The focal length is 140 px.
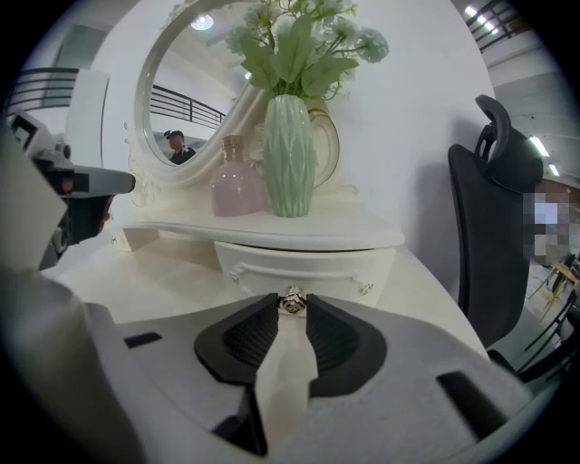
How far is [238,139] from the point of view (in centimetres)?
15.9

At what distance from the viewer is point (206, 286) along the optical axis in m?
0.174

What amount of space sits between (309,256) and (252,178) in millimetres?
127

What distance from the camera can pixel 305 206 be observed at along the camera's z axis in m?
0.148

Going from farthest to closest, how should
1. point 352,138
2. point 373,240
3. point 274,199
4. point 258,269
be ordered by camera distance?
point 352,138
point 274,199
point 258,269
point 373,240

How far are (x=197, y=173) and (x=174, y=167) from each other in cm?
9.7

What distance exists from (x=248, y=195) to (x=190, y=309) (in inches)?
6.58

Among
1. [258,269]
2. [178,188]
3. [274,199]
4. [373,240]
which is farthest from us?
[178,188]

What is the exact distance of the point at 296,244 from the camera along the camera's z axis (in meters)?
0.113

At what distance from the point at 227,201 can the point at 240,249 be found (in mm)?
76

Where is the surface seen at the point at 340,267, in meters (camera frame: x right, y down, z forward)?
(0.043, 0.034, 0.113)

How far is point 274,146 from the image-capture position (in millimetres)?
119

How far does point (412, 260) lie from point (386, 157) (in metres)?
0.198

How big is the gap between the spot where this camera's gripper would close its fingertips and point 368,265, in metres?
0.080

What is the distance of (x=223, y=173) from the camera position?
16.5cm

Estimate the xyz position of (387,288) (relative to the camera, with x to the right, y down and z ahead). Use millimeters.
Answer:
(135, 84, 159)

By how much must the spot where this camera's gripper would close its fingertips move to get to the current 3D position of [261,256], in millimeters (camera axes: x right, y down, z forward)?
(-21, -27, 16)

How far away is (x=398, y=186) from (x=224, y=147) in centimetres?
30.9

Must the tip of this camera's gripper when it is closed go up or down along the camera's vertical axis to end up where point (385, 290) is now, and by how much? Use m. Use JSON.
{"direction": "down", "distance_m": 0.032}

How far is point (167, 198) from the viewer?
0.289 meters

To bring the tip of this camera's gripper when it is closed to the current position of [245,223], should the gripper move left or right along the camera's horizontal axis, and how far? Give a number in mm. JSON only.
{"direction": "left", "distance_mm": 43}

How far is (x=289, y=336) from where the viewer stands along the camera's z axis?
115 mm

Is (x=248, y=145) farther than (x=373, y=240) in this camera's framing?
Yes

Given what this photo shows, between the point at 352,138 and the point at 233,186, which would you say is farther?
the point at 352,138

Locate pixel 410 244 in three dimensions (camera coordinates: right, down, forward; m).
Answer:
(0.283, 0.037, 0.264)

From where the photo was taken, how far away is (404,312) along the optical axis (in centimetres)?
11.9

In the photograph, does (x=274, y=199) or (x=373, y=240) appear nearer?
(x=373, y=240)
